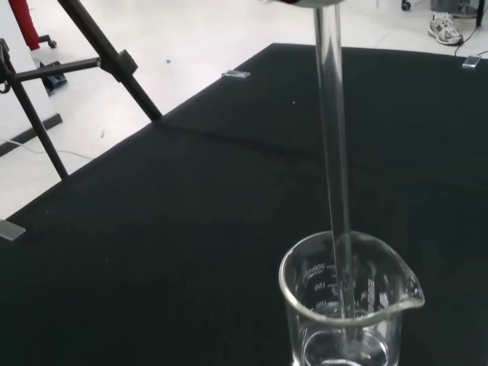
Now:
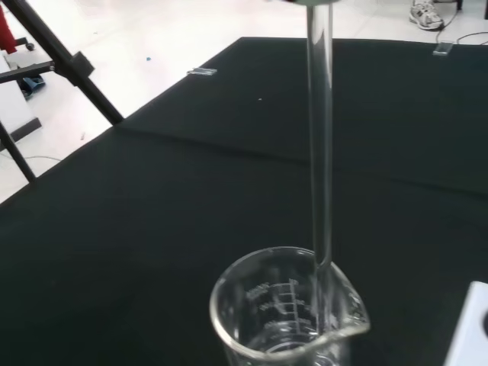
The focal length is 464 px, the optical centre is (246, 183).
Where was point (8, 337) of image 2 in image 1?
[66, 309]
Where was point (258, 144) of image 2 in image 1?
[294, 144]
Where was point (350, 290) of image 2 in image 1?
[406, 269]
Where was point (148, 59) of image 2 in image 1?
[168, 61]
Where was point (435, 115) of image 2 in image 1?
[466, 124]
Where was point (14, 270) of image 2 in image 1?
[67, 249]
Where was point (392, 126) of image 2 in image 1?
[424, 132]
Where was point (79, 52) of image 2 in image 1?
[125, 51]
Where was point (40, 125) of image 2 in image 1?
[61, 121]
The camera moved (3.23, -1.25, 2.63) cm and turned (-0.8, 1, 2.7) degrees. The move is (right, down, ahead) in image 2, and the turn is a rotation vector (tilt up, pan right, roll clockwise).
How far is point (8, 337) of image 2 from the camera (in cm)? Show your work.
Match in image 1: (66, 309)
Lens distortion: small
Corrected for the turn = (66, 309) rotated by (0.8, -1, -2.7) degrees = (63, 311)
Disparity in x = 63 − 8 = 55 px
Pixels from centre = 63 − 246 = -183 px
Depth = (focal length × move right − pixels from centre × move ahead) / disparity = (464 × 3.23 − (-183) × 2.63) / 55 = (1498.72 − (-481.29)) / 55 = 1980.01 / 55 = 36.0 cm
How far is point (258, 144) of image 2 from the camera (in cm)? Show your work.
Match in image 1: (294, 144)
Lens distortion: small
Corrected for the turn = (294, 144) rotated by (0.8, -1, -2.7) degrees = (284, 136)
Disparity in x = 284 − 258 = 26 px
Pixels from centre = 284 − 246 = 38 px
Depth = (focal length × move right − pixels from centre × move ahead) / disparity = (464 × 3.23 − 38 × 2.63) / 26 = (1498.72 − 99.94) / 26 = 1398.78 / 26 = 53.8 cm
